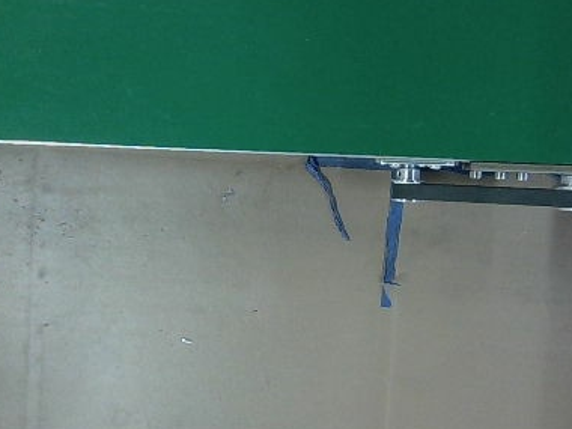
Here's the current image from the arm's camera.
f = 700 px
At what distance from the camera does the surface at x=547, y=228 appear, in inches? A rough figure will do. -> 19
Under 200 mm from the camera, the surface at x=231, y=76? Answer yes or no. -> No
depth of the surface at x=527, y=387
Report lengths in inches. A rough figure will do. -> 19
